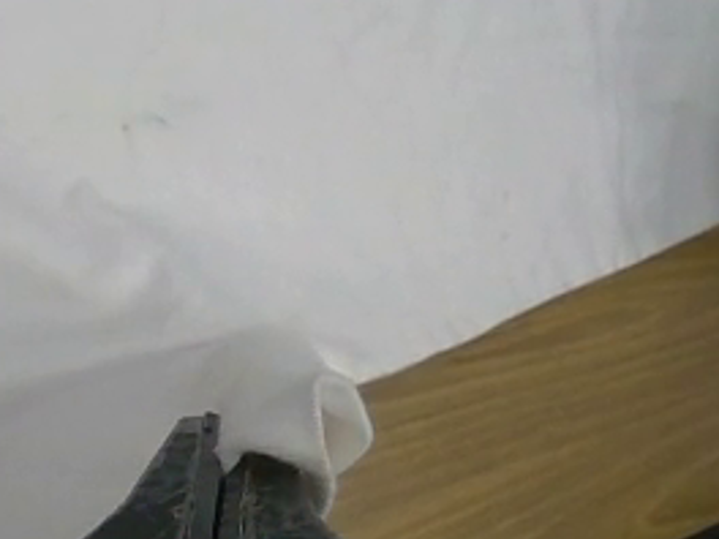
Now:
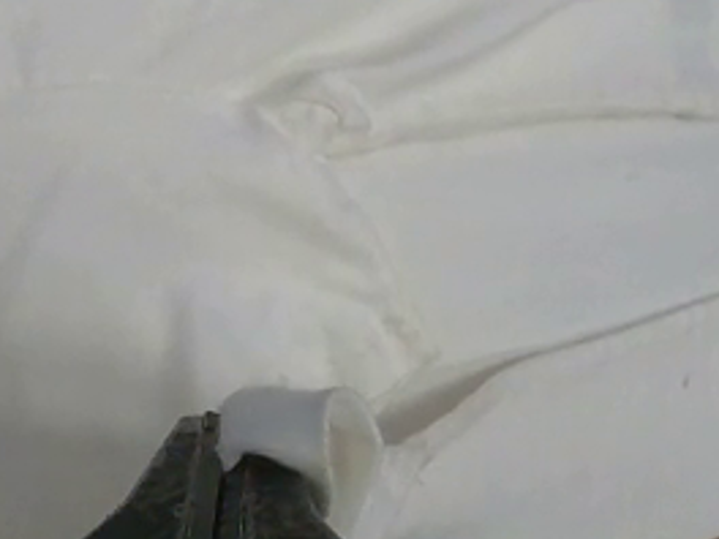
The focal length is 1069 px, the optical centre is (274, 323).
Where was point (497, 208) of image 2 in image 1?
out of view
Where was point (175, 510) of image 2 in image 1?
on the gripper
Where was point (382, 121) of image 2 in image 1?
out of view
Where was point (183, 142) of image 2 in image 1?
out of view
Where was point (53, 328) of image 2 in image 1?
out of view
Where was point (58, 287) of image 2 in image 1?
out of view
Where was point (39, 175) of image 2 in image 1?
out of view
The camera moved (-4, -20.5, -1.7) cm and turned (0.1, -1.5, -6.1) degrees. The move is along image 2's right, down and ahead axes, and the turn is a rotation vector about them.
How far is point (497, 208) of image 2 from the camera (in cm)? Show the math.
Same point in image 1: out of view, so can't triangulate
Estimated depth ≈ 38.2 cm
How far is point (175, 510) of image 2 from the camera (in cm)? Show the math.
Same point in image 1: it moves with the camera, so can't triangulate
Estimated depth ≈ 10.7 cm
